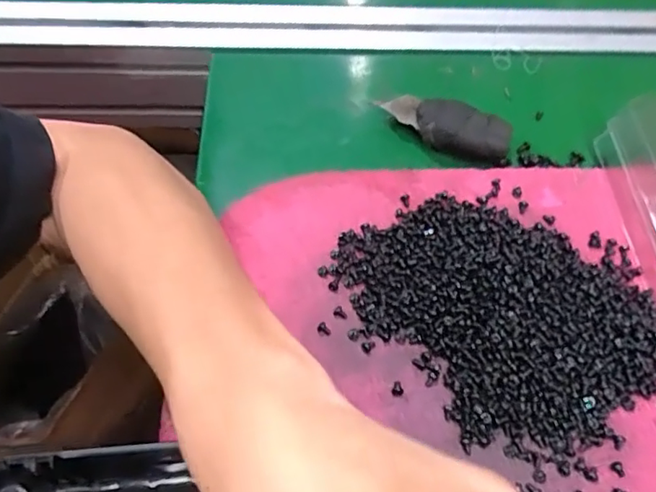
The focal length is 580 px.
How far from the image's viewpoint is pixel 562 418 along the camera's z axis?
0.845 ft

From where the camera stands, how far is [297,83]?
36.2 centimetres

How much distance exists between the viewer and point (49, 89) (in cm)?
41.3

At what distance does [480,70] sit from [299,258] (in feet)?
0.575

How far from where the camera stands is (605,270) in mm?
293

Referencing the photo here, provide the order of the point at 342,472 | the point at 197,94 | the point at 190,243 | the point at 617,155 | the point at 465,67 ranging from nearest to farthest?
the point at 342,472
the point at 190,243
the point at 617,155
the point at 465,67
the point at 197,94

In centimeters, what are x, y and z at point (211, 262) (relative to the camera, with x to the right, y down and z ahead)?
(-4.7, 0.7, 23.5)

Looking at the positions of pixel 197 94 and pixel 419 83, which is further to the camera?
pixel 197 94

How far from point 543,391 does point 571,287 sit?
0.052 metres

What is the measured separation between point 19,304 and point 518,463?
92.2 centimetres

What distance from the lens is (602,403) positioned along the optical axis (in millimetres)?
261

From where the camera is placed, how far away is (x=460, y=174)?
0.324 meters

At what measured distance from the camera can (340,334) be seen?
276 millimetres

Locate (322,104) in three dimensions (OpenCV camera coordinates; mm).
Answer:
(-4, -88, 358)

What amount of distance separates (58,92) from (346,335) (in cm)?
29.0

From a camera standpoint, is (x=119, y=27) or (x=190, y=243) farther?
(x=119, y=27)

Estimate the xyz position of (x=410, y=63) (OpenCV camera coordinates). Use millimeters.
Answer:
(53, -117, 373)

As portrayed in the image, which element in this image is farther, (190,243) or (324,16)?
(324,16)

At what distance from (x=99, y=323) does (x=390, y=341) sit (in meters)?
0.774

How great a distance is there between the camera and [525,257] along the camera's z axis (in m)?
0.284

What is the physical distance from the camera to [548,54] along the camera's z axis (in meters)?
0.371

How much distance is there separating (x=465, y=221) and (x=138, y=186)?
164 mm

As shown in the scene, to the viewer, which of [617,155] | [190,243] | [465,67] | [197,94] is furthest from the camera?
[197,94]
